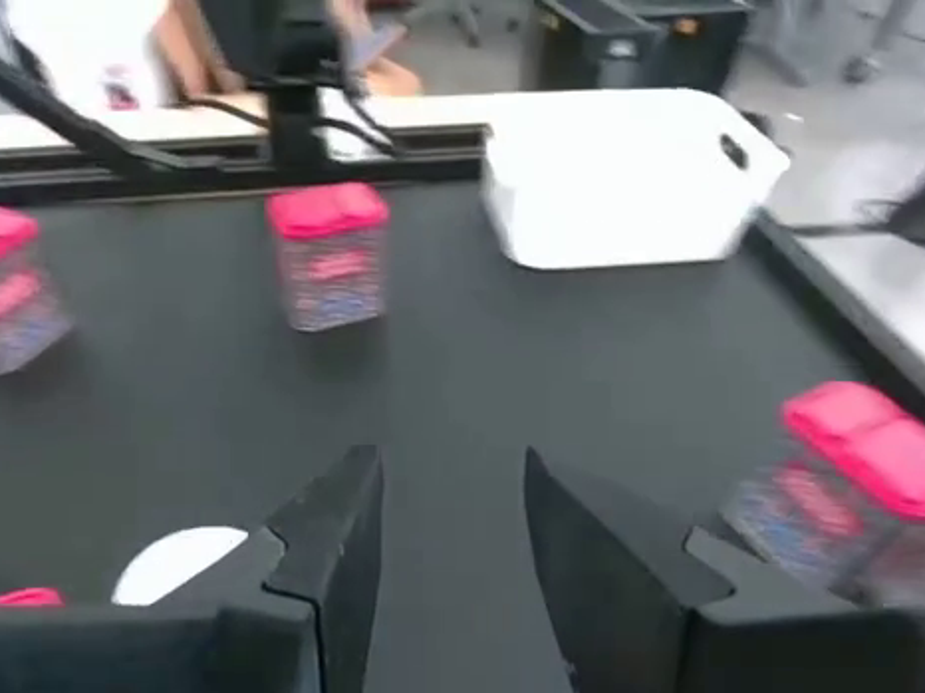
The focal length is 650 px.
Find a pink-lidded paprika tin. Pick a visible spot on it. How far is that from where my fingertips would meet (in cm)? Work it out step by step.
Where the fingertips would meet: pixel (454, 469), depth ≈ 10.9 cm
Pink-lidded paprika tin: pixel (326, 219), depth ≈ 39.1 cm
Forward = object depth − fingertip depth = 39.1 − 10.9 = 28.2 cm
Right of the fingertips ≈ -5.0 cm
Down from the fingertips ≈ -10.3 cm
Total distance = √(forward² + right² + down²) = √(28.2² + (-5.0)² + (-10.3)²) = 30.4 cm
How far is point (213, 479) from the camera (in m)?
0.35
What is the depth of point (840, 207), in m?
2.26
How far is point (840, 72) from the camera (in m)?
3.23
